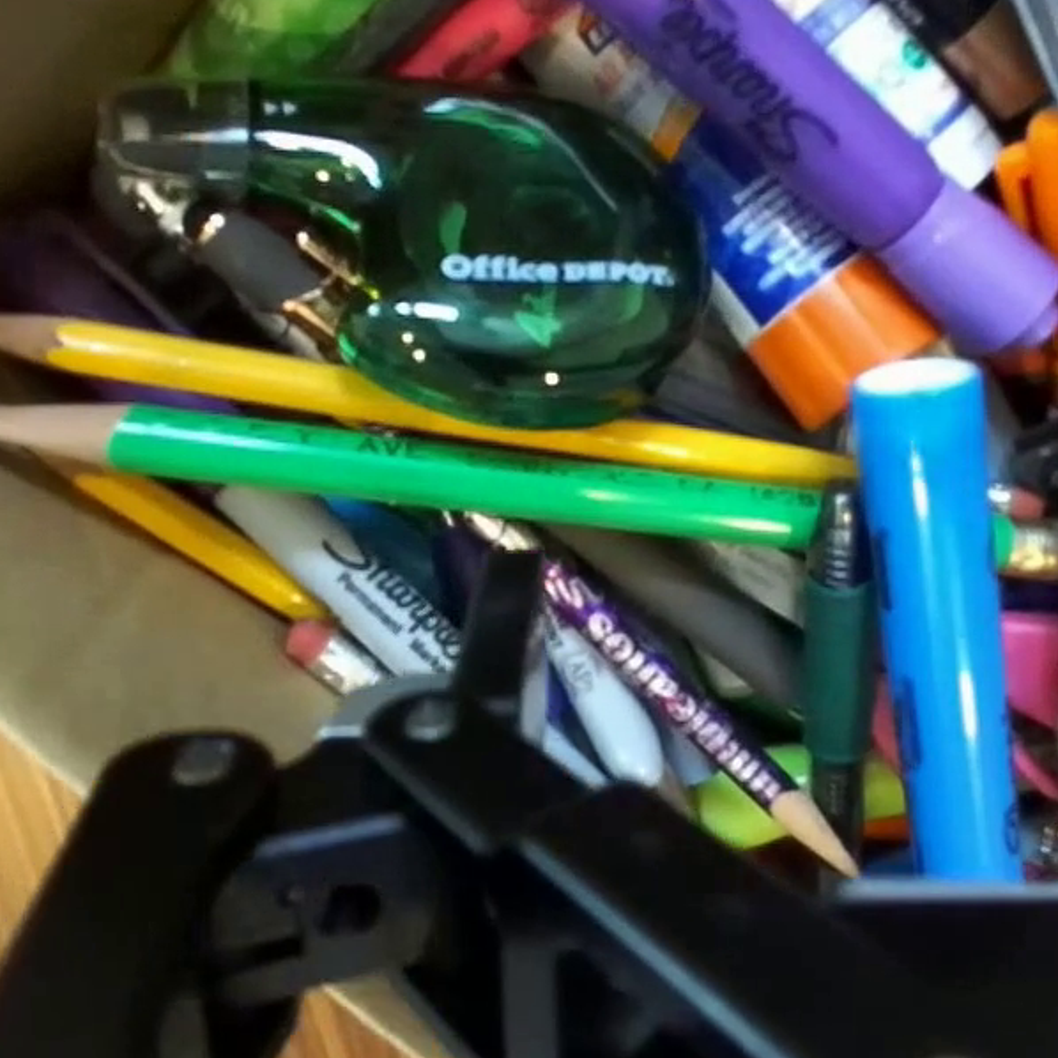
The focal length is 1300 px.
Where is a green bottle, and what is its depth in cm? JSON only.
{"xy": [492, 271], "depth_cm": 16.8}
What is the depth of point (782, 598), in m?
0.214
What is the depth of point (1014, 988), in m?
0.087
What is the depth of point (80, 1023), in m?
0.082
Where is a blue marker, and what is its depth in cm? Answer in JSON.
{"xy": [917, 398], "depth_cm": 17.2}
